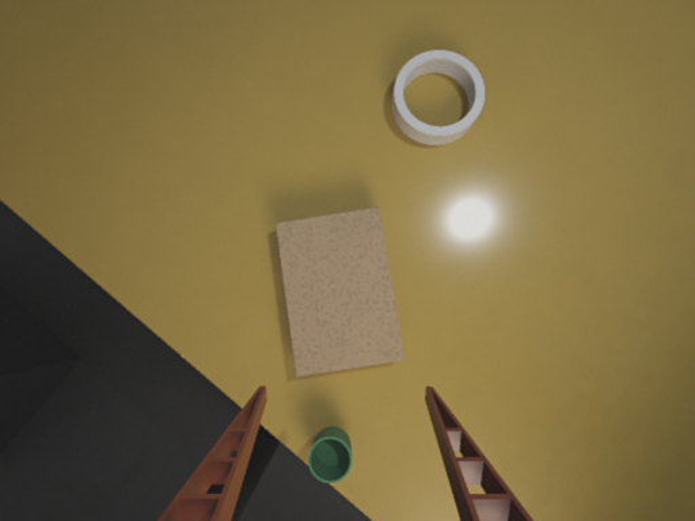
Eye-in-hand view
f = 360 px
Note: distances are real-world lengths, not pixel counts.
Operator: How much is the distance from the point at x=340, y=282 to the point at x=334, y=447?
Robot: 165 mm.
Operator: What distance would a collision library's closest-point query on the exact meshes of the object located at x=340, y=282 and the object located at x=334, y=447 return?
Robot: 58 mm.
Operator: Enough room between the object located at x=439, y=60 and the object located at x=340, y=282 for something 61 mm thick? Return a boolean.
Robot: True
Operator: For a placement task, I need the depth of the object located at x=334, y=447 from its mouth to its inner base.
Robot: 27 mm.
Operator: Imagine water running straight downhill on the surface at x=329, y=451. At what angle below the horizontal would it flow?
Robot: 0°.
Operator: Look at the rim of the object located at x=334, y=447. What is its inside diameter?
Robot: 37 mm.
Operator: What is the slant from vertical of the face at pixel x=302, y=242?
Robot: 90°.
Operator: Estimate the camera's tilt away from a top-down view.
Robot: 6°.
